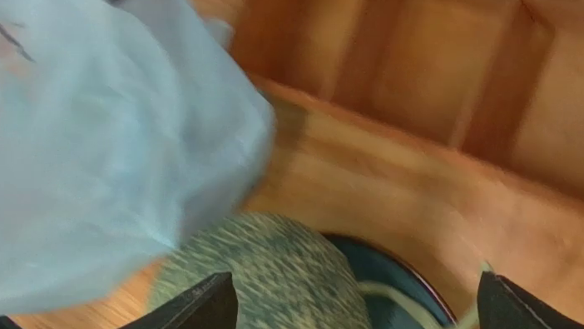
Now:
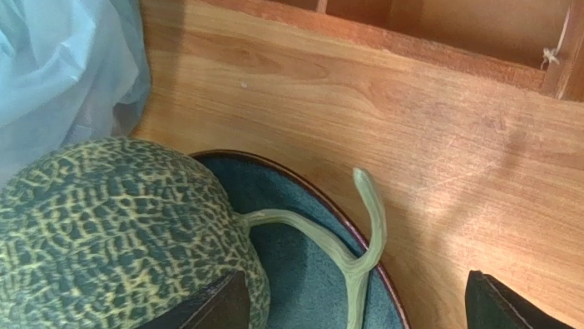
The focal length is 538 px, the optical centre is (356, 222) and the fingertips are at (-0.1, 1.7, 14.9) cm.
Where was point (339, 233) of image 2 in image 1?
[431, 309]
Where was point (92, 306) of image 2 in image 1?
out of view
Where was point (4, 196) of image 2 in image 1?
[197, 246]
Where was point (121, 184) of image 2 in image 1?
[293, 249]
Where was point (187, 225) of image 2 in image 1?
[336, 287]
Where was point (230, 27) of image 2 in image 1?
[346, 139]
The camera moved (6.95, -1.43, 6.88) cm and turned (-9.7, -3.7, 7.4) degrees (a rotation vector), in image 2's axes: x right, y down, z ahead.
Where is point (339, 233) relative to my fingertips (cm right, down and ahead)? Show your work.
In image 1: (431, 309)
Lens distortion: small
Corrected for the turn = (431, 309) rotated by (9.7, 3.7, -7.4) degrees = (470, 205)
Disparity in x = 470 - 339 = 131 px
Pixels from centre = 470 - 356 = 114 px
Depth = (focal length * move right - pixels from centre * move ahead) / disparity = (538 * 6.95 - 114 * 6.88) / 131 = (3739.1 - 784.32) / 131 = 2954.78 / 131 = 22.6 cm
Right of the camera = (x - centre x) * depth / focal length = (339 - 356) * 22.6 / 538 = -0.7 cm
Down from the camera = (y - centre y) * depth / focal length = (233 - 222) * 22.6 / 538 = 0.5 cm
Offset = (right, down, depth) - fingertips = (-0.7, 0.5, 22.6) - (-0.1, 1.7, 14.9) = (-0.6, -1.2, 7.7) cm
Between the fingers? no
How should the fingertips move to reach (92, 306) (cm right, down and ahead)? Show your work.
In image 1: out of view, so can't triangulate
Estimated depth ≈ 17.6 cm
Right of the camera = (x - centre x) * depth / focal length = (92 - 356) * 17.6 / 538 = -8.6 cm
Down from the camera = (y - centre y) * depth / focal length = (306 - 222) * 17.6 / 538 = 2.7 cm
Offset = (right, down, depth) - fingertips = (-8.6, 2.7, 17.6) - (-0.1, 1.7, 14.9) = (-8.5, 1.0, 2.7) cm
Between the fingers? no
